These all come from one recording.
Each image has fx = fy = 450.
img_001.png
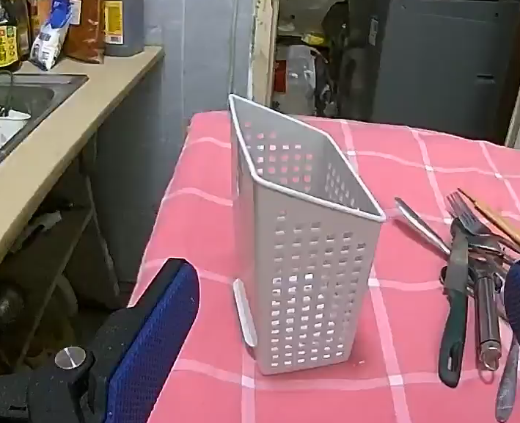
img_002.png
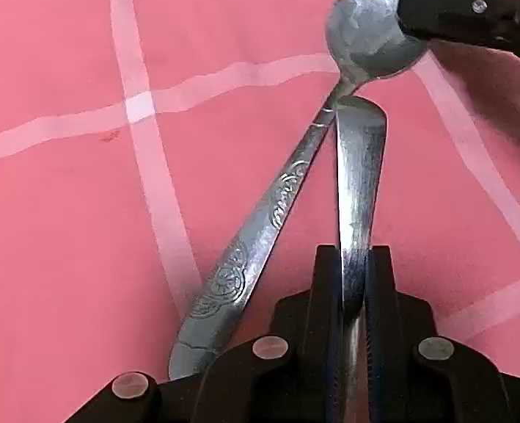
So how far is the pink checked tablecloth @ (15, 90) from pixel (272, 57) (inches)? 2.9
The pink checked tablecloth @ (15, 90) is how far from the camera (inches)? 4.3
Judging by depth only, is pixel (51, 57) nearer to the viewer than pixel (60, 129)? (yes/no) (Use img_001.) No
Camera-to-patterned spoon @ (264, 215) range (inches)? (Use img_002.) 4.2
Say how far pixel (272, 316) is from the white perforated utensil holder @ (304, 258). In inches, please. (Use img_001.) 1.9
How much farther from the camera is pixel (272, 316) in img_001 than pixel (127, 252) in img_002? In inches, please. 6.6
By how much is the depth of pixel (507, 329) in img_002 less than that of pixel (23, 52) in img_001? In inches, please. 28.7
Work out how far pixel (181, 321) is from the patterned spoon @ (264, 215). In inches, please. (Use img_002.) 1.3
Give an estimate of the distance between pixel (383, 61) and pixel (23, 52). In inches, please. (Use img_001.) 40.0
